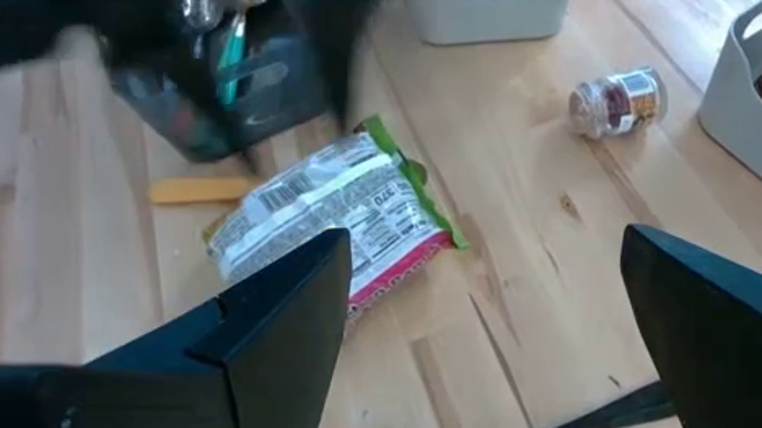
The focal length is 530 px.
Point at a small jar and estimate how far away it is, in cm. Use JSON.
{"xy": [619, 103], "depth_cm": 35.1}
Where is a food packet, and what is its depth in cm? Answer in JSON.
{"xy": [350, 187], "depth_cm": 30.5}
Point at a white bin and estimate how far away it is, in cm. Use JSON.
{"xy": [468, 8], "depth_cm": 39.6}
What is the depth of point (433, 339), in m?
0.303
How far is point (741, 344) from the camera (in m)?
0.077
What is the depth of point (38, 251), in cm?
34.1
